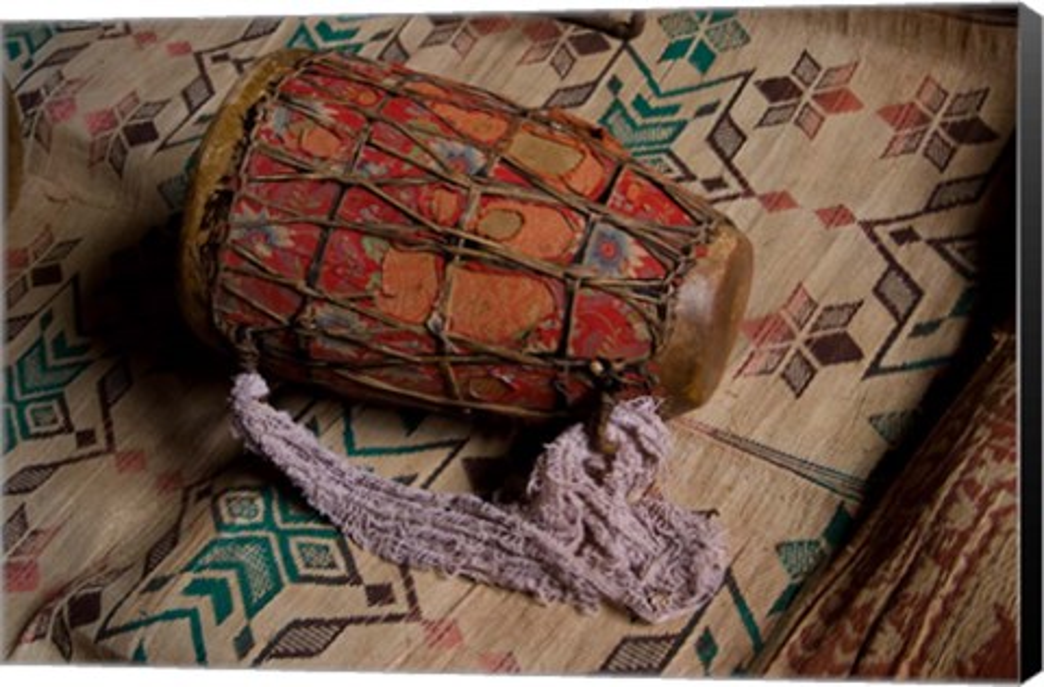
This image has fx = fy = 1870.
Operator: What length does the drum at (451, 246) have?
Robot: It comes to about 0.43 m.
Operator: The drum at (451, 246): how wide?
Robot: About 0.24 m, judging by the image.
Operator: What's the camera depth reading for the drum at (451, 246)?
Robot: Depth: 1.40 m.
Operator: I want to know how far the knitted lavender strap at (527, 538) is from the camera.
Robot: The camera is 1.53 m from the knitted lavender strap at (527, 538).
